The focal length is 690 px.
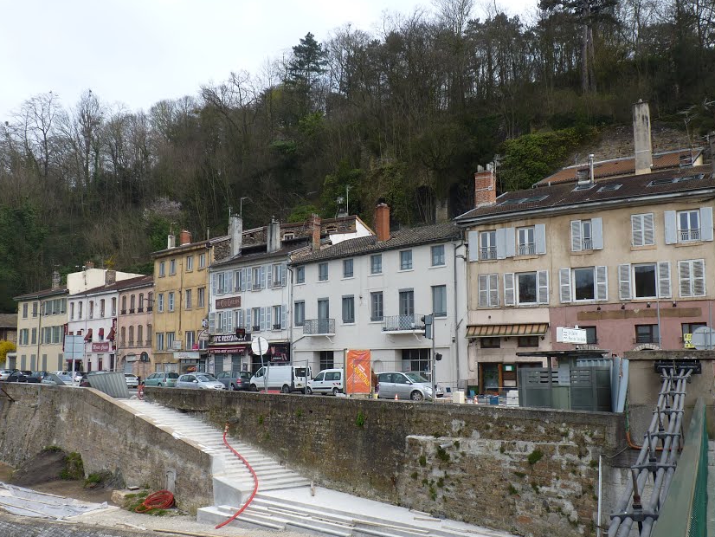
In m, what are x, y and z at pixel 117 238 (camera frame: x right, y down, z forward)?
(-21.01, -2.59, 60.99)

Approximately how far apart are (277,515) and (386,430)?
3.44 meters

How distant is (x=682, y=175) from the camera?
98.1ft

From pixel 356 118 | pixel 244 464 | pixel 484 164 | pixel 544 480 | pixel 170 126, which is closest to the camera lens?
pixel 544 480

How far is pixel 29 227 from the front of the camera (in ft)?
192

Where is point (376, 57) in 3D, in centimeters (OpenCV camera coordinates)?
(147, -1561, 5150)

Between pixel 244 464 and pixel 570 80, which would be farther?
pixel 570 80

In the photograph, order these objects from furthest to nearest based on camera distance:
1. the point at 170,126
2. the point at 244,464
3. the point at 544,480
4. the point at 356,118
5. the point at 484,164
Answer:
the point at 170,126 → the point at 356,118 → the point at 484,164 → the point at 244,464 → the point at 544,480

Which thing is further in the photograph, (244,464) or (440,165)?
(440,165)

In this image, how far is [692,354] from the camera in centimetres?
1256

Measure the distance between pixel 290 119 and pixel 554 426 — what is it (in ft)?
160

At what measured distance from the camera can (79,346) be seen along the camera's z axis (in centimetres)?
2997

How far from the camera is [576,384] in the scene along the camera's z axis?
48.8 feet

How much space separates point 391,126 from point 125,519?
35196mm

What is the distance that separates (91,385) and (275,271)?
14.0 metres

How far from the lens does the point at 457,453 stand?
1587 centimetres

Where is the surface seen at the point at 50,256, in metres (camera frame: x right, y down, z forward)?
(-26.88, -0.99, 61.22)

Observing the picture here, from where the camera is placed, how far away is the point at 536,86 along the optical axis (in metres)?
44.9

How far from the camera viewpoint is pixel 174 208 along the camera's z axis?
60.9 meters

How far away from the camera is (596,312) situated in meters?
28.8

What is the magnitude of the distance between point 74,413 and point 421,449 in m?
16.2

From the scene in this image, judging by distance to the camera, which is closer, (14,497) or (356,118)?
(14,497)

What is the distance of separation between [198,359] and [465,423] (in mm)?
30223
